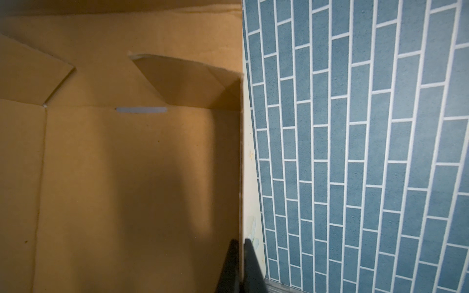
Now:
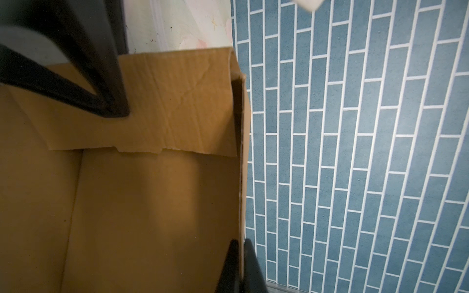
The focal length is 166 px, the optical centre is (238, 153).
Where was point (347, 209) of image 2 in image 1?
[382, 209]
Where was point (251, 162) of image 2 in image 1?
[268, 159]
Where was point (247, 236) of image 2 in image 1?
[268, 238]
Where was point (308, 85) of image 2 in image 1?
[328, 70]
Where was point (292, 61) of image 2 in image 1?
[309, 45]
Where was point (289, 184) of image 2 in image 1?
[311, 181]
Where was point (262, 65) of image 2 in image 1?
[275, 54]
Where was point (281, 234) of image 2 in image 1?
[304, 237]
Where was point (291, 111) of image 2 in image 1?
[309, 101]
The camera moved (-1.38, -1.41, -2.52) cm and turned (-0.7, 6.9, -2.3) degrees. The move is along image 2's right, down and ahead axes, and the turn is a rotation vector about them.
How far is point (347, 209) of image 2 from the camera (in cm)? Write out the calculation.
Same point in image 1: (382, 209)
Lens distortion: small
Corrected for the turn = (382, 209) rotated by (0.7, -6.9, 2.3) degrees = (348, 207)
Parallax in y = 207 − 209 = -2 px, too small to triangulate
Depth by eye ≈ 50.0 cm
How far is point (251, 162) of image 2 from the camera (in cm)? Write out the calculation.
Same point in image 1: (268, 159)
Lens distortion: small
Corrected for the turn = (268, 159) rotated by (0.7, -6.9, 2.3) degrees = (247, 158)
Parallax in x = 247 − 251 = -4 px, too small to triangulate
Depth by eye ≈ 56.4 cm
